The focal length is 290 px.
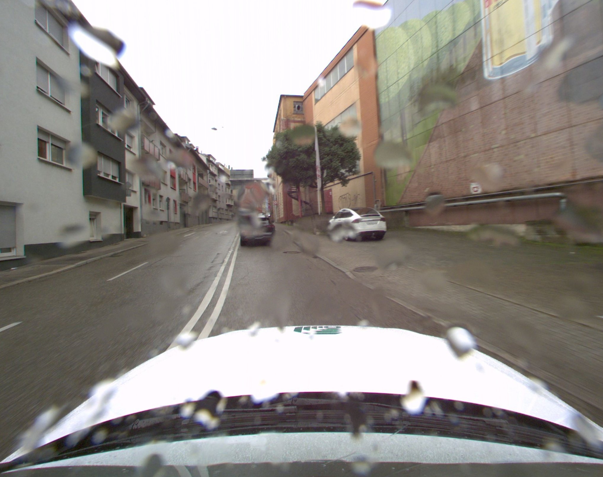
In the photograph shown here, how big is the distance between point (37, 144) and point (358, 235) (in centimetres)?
1416

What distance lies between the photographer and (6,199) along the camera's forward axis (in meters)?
10.6

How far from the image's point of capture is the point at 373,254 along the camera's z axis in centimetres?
1067

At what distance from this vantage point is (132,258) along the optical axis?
1327 centimetres

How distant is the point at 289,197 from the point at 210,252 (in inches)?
887

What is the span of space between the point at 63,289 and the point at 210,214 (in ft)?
178

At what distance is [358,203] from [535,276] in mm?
20020

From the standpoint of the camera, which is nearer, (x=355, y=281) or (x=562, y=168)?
(x=355, y=281)

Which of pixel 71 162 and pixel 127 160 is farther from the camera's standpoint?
pixel 127 160

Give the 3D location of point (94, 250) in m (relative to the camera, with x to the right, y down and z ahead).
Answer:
(-11.29, 0.61, 16.41)

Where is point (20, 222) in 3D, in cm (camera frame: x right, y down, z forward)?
(-1060, -65, 1137)

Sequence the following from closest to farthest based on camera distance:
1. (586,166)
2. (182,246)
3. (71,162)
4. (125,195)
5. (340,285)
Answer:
1. (340,285)
2. (586,166)
3. (71,162)
4. (182,246)
5. (125,195)

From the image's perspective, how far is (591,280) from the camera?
611 centimetres

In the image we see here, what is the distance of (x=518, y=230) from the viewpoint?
44.1 feet

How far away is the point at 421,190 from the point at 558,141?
26.9 feet

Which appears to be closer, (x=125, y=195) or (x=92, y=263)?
(x=92, y=263)

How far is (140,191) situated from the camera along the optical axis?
2301 cm

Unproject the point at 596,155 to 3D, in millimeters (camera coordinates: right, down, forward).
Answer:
(11646, -3234, 10592)

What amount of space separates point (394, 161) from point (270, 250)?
1325 centimetres

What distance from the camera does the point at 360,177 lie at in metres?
25.8

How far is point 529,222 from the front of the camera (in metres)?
11.8

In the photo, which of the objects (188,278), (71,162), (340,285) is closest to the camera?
(340,285)

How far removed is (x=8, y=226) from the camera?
11.0 metres
